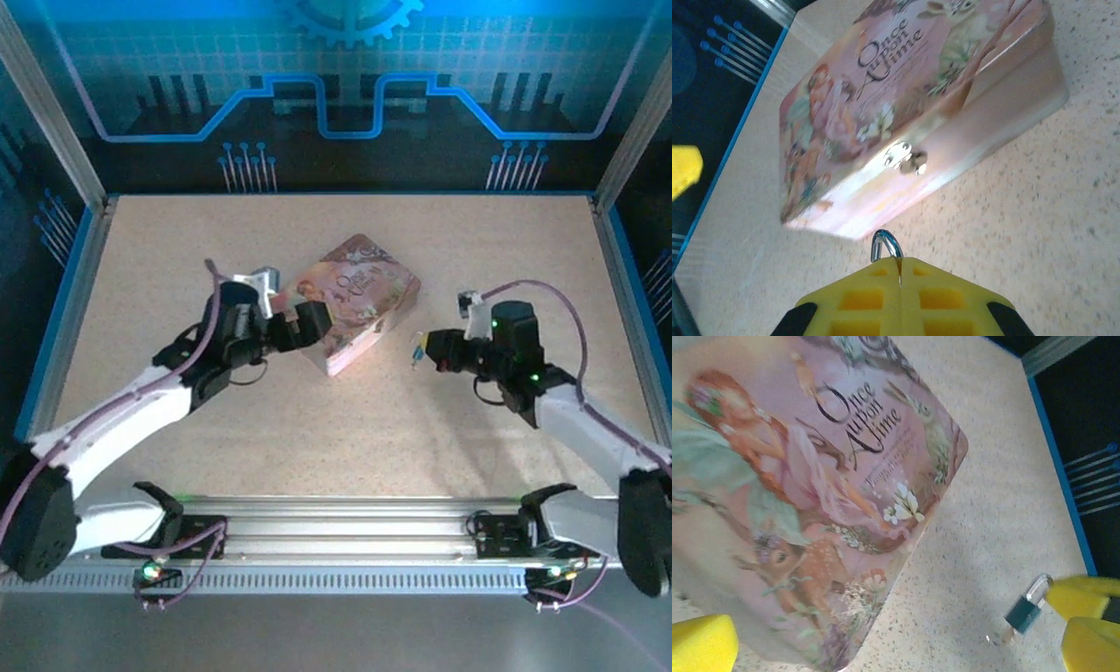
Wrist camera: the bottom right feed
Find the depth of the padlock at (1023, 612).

0.254 metres.

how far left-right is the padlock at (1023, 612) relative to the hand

0.096 metres to the right.

